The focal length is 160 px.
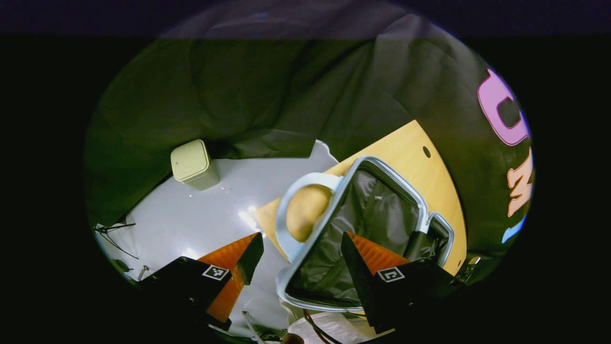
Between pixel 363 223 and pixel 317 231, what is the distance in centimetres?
10.2

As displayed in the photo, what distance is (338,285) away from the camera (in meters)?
0.17

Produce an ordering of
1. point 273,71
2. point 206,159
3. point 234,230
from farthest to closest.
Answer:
1. point 234,230
2. point 206,159
3. point 273,71

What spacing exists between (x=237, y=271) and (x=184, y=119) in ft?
1.95

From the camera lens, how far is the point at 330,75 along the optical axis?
1.833 feet

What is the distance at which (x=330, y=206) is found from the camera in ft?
0.67

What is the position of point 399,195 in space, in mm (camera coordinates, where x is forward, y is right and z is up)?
(271, 196, -49)

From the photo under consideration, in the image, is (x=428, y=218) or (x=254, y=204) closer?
(x=428, y=218)

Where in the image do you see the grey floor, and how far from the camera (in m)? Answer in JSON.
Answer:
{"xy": [200, 215], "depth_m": 0.770}

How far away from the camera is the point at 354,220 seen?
231 millimetres

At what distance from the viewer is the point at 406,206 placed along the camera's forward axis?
266 mm

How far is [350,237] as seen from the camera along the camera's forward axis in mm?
123

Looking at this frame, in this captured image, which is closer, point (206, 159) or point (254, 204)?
point (206, 159)

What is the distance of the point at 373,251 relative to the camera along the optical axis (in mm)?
94

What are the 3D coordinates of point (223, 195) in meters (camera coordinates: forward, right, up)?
(0.860, -0.518, -0.147)

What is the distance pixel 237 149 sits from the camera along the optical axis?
863mm

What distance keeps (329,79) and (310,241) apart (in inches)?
28.88

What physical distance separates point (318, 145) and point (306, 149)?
0.18 m

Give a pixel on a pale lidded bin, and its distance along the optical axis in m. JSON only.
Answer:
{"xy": [194, 165], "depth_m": 0.593}
